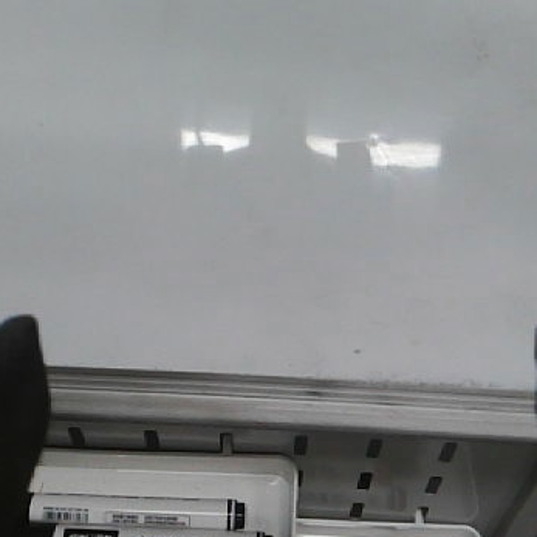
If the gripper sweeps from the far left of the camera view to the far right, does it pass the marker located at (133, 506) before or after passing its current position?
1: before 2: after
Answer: 1: before
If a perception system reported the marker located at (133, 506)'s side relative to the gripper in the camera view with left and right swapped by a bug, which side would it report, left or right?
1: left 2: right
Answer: 2: right
